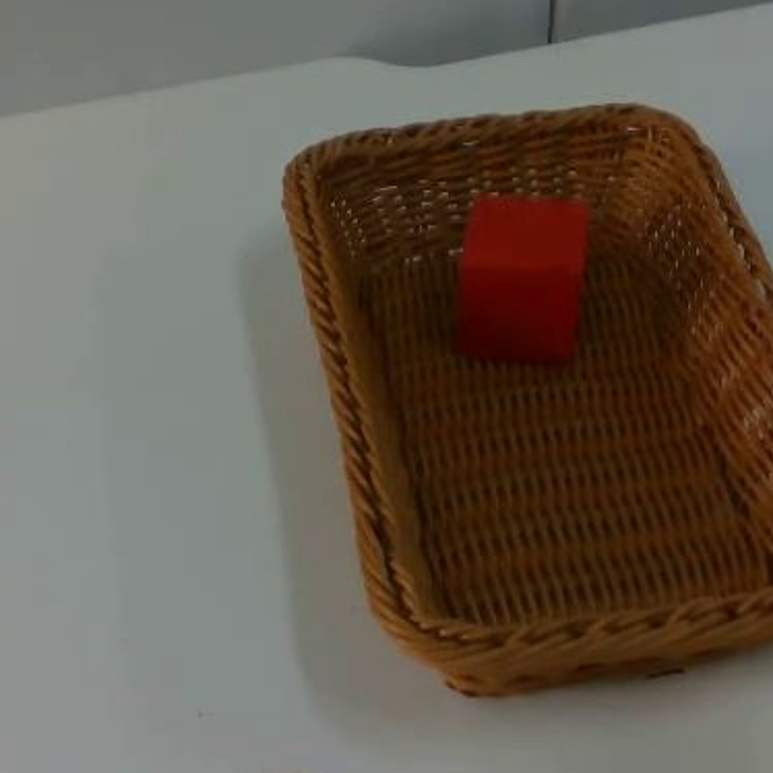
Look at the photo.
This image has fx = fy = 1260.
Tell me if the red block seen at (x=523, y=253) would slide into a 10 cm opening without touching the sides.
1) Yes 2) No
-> 1
